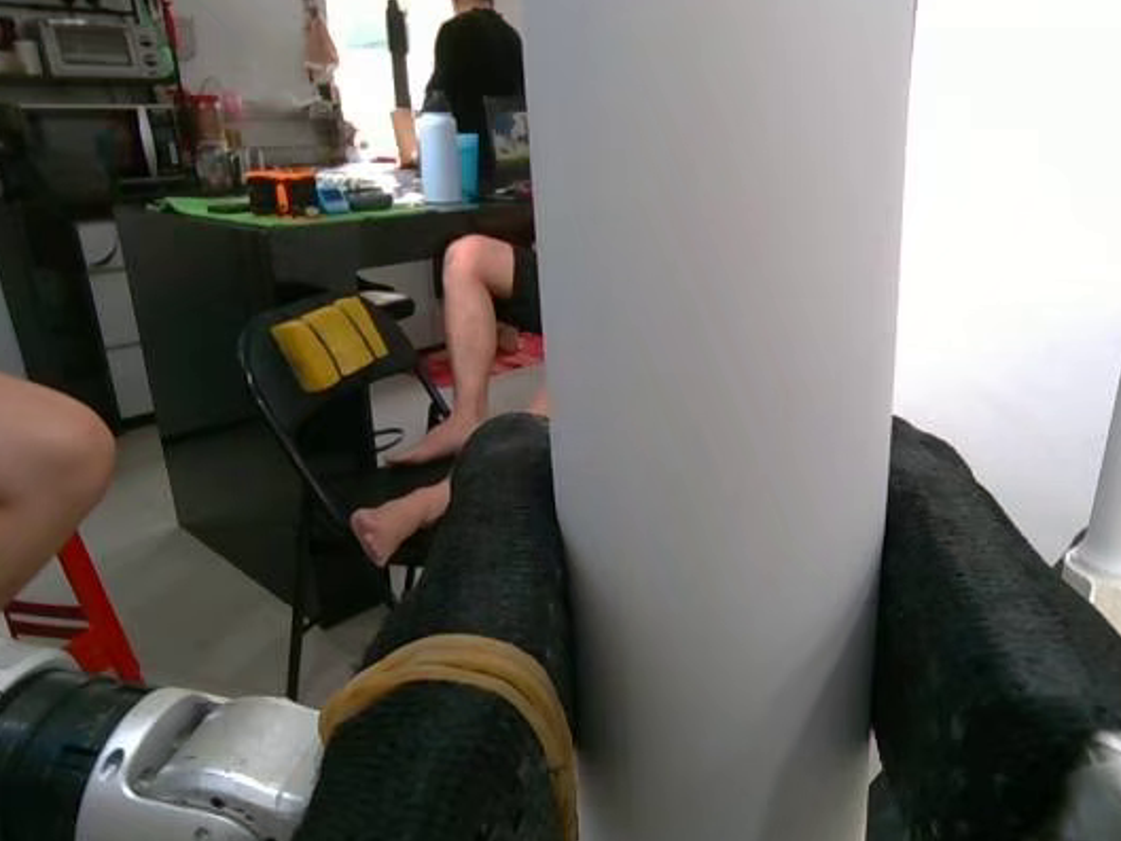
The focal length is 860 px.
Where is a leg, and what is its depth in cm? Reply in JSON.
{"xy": [715, 390], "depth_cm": 6.2}
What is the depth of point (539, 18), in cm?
6.6
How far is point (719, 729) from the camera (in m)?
0.07
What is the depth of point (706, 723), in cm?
7.3
